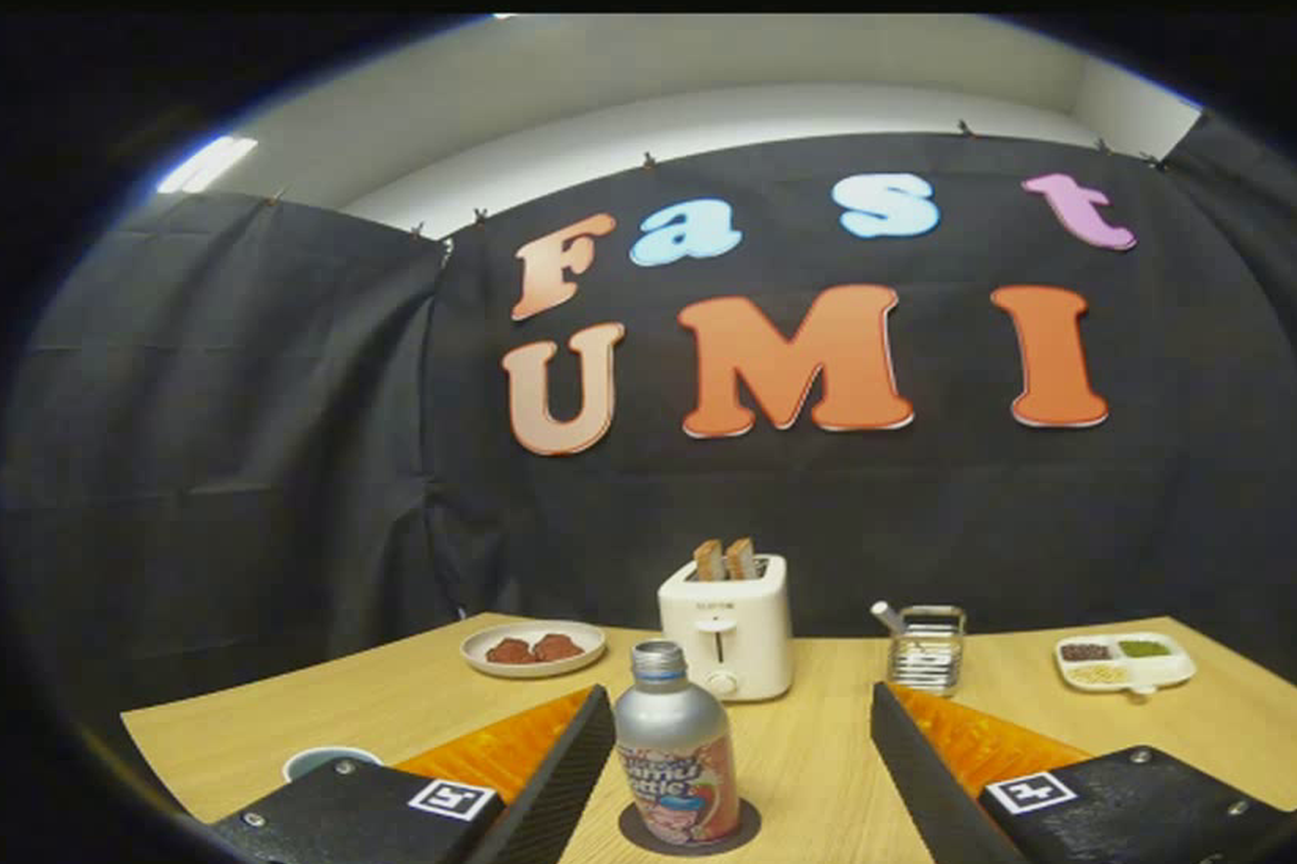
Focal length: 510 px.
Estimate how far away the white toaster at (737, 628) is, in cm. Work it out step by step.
Actual size ≈ 13.0 cm
Edges: (664, 634), (788, 625)
Size in the image = √((788 - 664)² + (634 - 625)²) = 124 px
Depth = focal length · actual size / size in the image = 510 · 13.0 / 124 = 53.5 cm
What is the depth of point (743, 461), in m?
0.832
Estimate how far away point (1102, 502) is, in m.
0.641
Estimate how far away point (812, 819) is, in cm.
29.5
